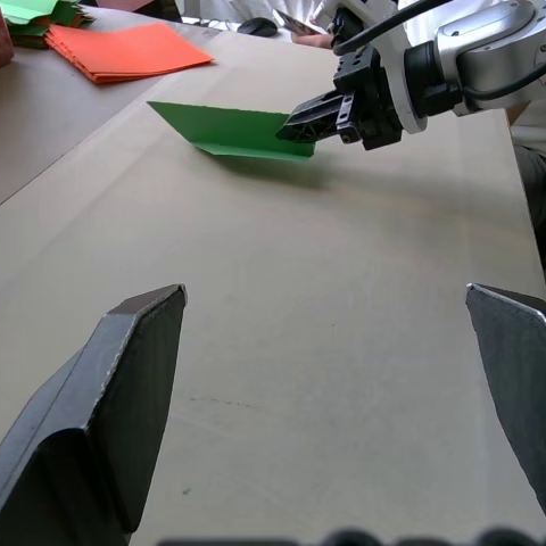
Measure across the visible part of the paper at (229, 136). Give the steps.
Real size ~ 3.9 cm
Edges: (228, 154), (233, 109)
Size in the image = sqrt((233 - 228)**2 + (154 - 109)**2) = 45 px
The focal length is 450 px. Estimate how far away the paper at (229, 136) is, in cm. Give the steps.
Distance = focal length * real size / size in the image = 450 * 3.9 / 45 = 39.0 cm
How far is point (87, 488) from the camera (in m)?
0.06
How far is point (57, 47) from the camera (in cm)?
54.1
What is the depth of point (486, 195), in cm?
39.6
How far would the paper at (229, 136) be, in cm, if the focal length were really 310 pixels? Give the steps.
Distance = focal length * real size / size in the image = 310 * 3.9 / 45 = 26.9 cm
